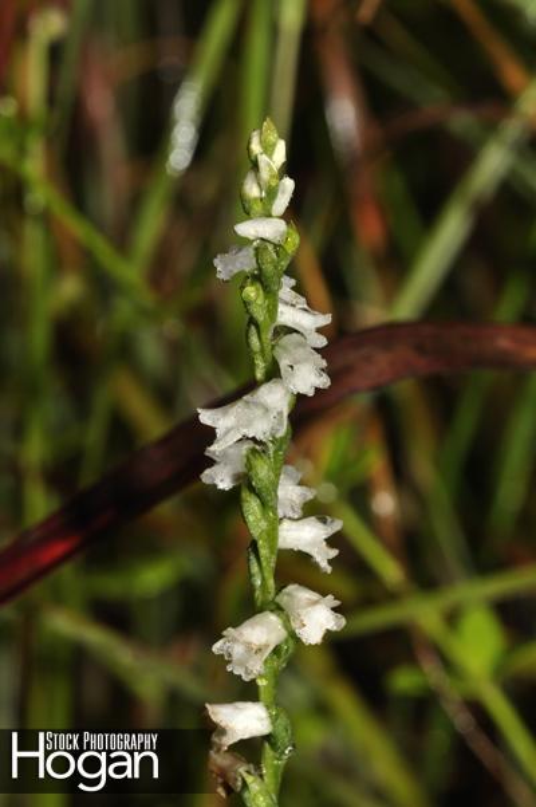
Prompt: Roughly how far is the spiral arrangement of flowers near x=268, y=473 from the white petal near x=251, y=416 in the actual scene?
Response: ~7 millimetres

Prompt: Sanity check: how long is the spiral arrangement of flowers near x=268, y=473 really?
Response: ~61 millimetres

